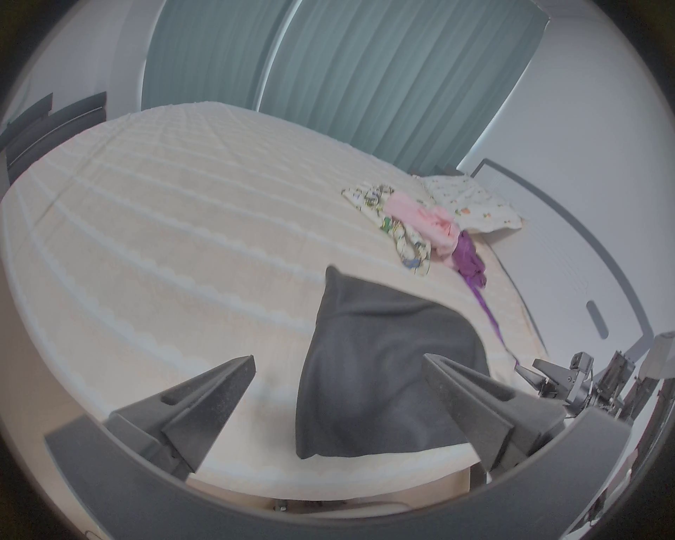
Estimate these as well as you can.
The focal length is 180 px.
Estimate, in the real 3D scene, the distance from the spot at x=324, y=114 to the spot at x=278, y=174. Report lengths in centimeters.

128.1 centimeters.

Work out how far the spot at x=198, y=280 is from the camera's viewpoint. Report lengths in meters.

0.176 meters.

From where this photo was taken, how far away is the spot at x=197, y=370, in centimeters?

12.4 centimeters.

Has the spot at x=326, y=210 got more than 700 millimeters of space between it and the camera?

No.

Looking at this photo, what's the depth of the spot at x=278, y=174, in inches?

15.7 inches.

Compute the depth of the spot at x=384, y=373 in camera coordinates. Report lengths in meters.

0.173 meters.

